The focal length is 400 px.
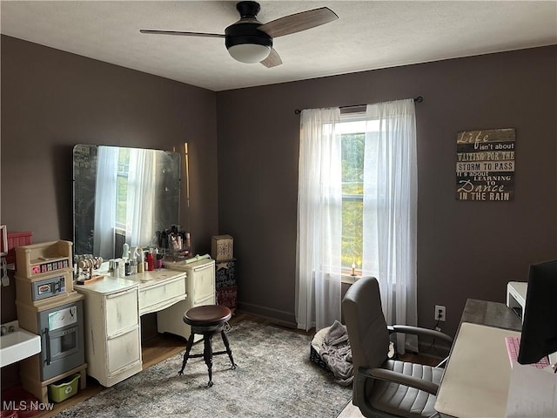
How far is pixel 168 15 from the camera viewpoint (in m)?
2.29

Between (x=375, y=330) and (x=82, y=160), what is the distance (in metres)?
2.43

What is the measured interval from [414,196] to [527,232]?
2.81 ft

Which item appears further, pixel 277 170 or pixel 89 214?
pixel 277 170

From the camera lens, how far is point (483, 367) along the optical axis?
1653 millimetres

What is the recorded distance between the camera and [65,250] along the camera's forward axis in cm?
286

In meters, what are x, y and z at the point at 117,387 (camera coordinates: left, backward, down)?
(1.16, -2.87, 1.28)

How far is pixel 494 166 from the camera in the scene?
306 centimetres

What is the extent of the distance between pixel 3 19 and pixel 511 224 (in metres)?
3.68

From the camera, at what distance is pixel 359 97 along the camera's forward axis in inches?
143

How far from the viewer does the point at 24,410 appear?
8.46 ft

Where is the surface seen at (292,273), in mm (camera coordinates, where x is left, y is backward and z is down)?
(-148, -4125, 667)

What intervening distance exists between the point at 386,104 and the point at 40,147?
2737 millimetres

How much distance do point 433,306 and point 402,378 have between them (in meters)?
1.78

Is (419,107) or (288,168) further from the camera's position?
(288,168)

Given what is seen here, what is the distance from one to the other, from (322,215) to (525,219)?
164cm

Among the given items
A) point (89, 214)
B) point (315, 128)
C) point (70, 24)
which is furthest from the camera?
point (315, 128)

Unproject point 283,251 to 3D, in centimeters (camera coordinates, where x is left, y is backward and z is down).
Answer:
(-5, -416, 44)

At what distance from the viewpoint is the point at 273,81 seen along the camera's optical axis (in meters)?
4.00

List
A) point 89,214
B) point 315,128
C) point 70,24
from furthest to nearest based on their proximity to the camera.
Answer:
point 315,128 → point 89,214 → point 70,24

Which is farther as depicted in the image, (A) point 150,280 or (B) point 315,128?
(B) point 315,128

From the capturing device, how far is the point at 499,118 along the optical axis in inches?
120

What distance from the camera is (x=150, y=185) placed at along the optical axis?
3645mm
